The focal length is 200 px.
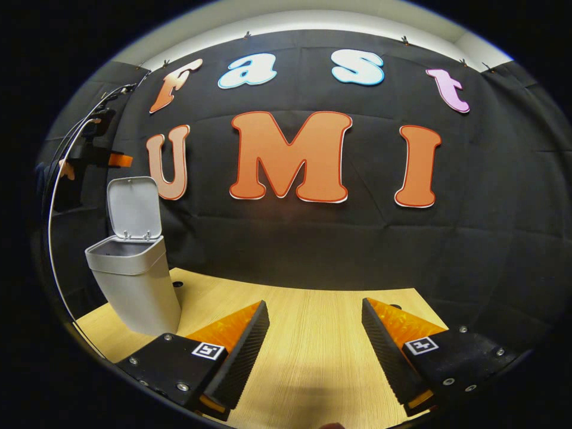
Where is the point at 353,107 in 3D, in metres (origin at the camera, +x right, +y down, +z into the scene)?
(0.184, -0.355, 0.443)

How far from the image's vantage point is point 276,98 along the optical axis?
0.480m

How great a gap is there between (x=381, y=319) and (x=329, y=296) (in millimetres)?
544

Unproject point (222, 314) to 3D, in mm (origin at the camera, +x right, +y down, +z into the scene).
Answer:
(-198, 331, 467)

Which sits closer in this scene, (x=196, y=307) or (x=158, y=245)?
(x=158, y=245)

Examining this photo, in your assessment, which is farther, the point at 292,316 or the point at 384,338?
the point at 292,316

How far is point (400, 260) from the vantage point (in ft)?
1.728

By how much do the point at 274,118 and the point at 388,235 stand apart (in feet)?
1.723

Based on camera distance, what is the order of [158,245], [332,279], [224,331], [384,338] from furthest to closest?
1. [332,279]
2. [158,245]
3. [224,331]
4. [384,338]

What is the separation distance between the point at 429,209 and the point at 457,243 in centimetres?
21.3

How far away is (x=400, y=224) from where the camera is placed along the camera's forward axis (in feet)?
1.627

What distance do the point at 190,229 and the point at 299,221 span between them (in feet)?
1.327

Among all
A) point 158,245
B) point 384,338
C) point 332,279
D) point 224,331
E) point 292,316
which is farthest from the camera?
point 332,279

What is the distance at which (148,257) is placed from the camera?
317mm

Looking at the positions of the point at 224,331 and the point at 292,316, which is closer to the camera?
the point at 224,331

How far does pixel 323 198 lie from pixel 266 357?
0.493m

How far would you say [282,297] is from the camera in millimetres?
583

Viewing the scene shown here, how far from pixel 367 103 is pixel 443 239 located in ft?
1.835

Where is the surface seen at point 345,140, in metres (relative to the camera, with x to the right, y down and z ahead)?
(0.160, -0.235, 0.469)

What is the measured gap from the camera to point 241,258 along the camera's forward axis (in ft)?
2.073

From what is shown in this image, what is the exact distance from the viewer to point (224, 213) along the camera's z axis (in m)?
0.592

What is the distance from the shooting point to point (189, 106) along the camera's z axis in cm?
53.7

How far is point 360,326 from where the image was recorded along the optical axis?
1.344 feet
